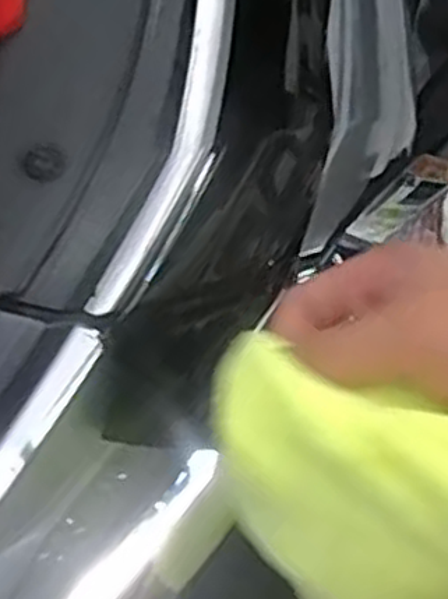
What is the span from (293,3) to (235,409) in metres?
0.27

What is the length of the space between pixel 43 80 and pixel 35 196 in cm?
6.1

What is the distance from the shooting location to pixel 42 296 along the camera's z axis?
37.6 centimetres

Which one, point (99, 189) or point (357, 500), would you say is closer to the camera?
point (357, 500)

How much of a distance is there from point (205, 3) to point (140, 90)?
6.2cm

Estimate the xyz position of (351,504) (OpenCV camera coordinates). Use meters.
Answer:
(0.043, 0.069, 0.311)

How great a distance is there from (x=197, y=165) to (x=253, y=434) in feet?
0.50

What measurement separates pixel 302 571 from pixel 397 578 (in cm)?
5.2

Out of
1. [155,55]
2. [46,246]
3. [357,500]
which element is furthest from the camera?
[155,55]

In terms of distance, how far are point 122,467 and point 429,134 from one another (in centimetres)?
99.5

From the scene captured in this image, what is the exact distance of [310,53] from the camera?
50.3 centimetres

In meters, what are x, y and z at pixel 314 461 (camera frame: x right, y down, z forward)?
(0.030, 0.054, 0.311)

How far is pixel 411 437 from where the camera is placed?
0.964 ft

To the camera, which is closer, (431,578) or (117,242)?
(431,578)

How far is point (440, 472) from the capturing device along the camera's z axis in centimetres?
28.5

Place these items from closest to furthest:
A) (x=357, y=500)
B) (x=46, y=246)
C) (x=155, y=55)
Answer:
(x=357, y=500), (x=46, y=246), (x=155, y=55)

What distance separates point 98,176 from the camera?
15.85 inches

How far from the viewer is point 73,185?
1.302 ft

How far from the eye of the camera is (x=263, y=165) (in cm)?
46.3

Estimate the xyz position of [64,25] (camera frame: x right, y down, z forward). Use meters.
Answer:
(-0.074, -0.127, 0.427)

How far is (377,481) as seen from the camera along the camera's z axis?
11.85 inches

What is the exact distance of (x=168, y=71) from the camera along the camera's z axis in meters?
0.43
